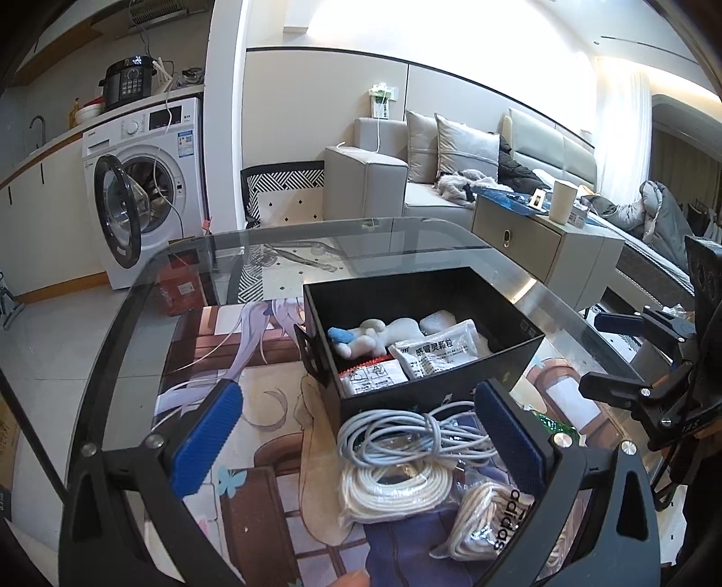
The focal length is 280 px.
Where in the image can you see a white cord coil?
[393, 490]

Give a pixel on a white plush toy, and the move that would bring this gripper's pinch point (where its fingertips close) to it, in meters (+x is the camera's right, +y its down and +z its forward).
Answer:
(379, 337), offset (0.018, -0.002, 0.114)

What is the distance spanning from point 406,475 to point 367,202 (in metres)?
1.042

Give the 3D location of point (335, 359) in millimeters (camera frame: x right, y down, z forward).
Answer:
(-22, 54, 248)

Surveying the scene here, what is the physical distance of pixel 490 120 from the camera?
5.522 ft

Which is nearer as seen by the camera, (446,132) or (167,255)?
(167,255)

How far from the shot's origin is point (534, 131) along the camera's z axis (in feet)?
5.543

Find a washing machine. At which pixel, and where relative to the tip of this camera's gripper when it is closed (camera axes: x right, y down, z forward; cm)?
(145, 181), offset (-91.5, -54.2, 70.8)

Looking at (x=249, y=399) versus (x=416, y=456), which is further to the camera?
(x=249, y=399)

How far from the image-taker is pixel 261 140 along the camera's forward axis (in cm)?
139.9

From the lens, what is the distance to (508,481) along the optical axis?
0.518ft

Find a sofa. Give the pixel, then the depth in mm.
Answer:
(432, 196), 1270 mm

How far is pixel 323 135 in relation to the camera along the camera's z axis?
1.493 m

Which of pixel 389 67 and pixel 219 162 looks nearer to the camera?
pixel 219 162

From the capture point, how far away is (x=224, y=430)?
3.37 inches

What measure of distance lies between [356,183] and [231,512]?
1160 millimetres

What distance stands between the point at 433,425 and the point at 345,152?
132.6cm

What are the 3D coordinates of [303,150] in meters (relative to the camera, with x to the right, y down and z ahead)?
(-0.346, -0.929, 1.516)

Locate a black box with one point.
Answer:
(474, 389)

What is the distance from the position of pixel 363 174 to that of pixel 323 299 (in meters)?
0.917

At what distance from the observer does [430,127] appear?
1363 millimetres

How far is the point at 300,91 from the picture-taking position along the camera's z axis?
1284 mm

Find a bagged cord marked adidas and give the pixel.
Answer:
[492,524]
